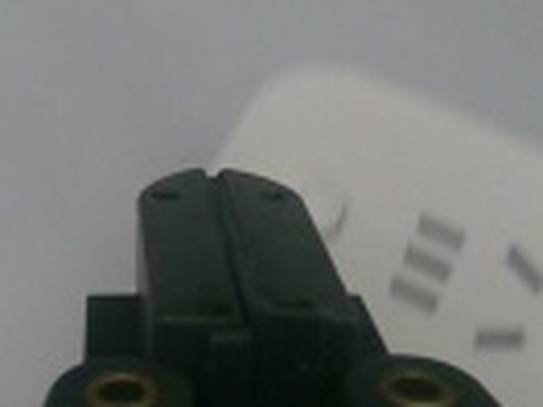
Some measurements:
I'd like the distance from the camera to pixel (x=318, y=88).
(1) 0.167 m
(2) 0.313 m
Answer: (1)
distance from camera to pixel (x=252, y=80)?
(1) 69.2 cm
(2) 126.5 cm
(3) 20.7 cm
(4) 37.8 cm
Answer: (3)
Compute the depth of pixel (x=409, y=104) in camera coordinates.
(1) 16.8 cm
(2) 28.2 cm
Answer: (1)
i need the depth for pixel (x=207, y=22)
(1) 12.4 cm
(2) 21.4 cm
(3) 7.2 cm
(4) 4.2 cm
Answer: (2)
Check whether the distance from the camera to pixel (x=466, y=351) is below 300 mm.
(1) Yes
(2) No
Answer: (1)
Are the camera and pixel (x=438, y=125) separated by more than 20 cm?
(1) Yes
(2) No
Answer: (2)
